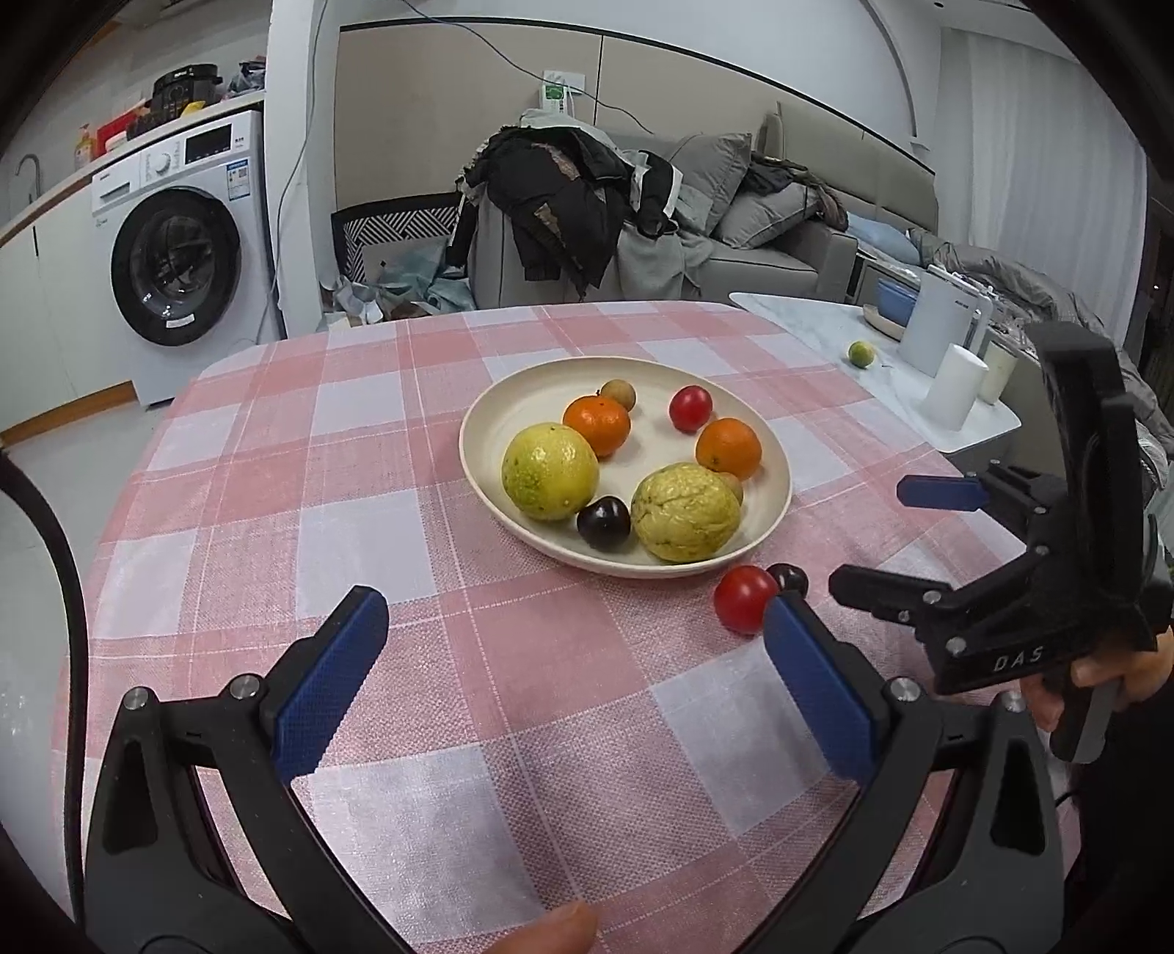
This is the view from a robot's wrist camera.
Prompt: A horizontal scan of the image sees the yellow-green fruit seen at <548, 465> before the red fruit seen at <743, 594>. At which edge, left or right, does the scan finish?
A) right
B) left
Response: A) right

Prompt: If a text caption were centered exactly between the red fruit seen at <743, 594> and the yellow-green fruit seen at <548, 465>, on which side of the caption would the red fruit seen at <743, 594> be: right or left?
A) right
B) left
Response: A) right

